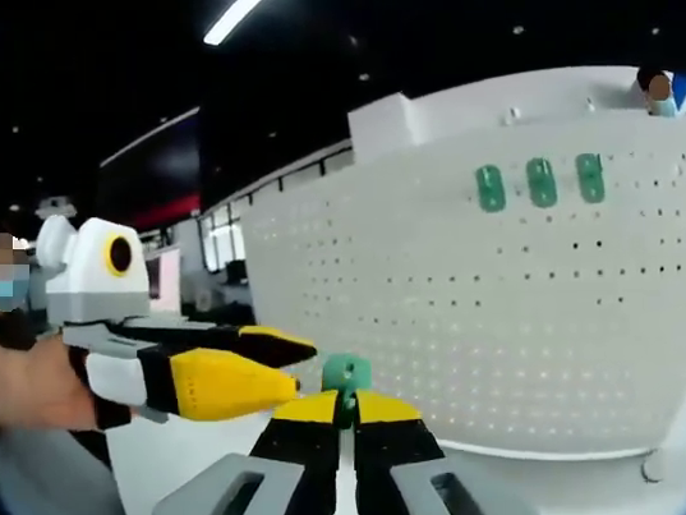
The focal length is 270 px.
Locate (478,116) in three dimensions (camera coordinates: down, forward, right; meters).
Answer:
(-1.418, 2.202, 1.346)

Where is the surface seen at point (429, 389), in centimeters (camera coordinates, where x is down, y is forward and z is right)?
(16.0, 29.0, 10.6)

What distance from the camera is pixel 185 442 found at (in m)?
0.31

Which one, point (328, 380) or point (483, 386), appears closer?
point (328, 380)

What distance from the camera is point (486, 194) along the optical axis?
22.5 cm

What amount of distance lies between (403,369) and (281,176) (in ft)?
15.54

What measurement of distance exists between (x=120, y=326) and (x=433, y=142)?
0.31 m

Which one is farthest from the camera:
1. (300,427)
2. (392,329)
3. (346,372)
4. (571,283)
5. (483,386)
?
(392,329)

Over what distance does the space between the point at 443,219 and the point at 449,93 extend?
2.89 metres

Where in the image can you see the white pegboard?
[547,320]

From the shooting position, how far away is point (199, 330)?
155 mm

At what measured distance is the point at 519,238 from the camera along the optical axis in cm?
21.1

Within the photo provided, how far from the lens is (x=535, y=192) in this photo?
193mm

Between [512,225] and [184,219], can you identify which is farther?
[184,219]

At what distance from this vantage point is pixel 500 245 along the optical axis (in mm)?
224

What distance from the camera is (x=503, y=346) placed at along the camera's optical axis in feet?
0.75

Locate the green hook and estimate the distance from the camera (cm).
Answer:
(344, 373), 12.2 cm

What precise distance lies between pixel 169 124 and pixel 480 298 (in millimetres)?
954

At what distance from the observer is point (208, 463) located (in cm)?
27.1
